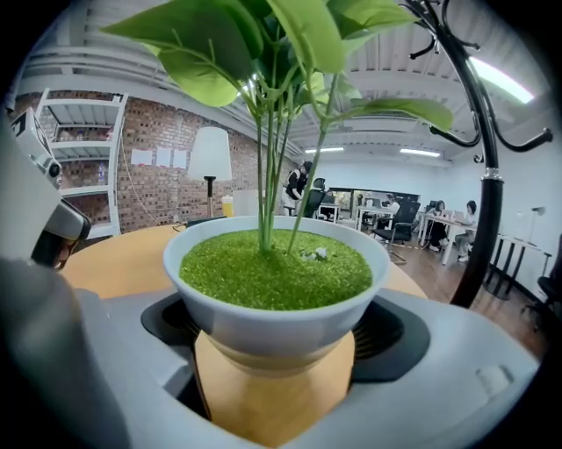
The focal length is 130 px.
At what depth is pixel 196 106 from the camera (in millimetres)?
1691

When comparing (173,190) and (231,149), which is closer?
(173,190)

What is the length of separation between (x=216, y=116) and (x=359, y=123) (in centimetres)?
290.5

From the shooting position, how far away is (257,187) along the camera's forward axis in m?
3.403

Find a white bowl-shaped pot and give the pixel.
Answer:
(277, 303)

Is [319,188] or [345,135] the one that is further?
[345,135]

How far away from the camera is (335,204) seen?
10.679 feet

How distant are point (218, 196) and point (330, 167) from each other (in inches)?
157.14

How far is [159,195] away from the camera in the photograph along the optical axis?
157.6cm

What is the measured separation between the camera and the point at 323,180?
2044 millimetres

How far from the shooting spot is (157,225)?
160.4 cm

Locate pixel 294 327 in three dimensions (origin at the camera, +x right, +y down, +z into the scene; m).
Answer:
(0.006, 0.036, 0.038)

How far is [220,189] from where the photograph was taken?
2505mm

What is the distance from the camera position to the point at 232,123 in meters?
2.405

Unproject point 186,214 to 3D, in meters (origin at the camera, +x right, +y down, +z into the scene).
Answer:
(-1.521, -0.099, 1.985)

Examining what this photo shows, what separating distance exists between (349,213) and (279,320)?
5440 mm

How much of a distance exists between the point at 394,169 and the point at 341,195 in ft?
6.815

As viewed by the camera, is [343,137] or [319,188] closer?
[319,188]
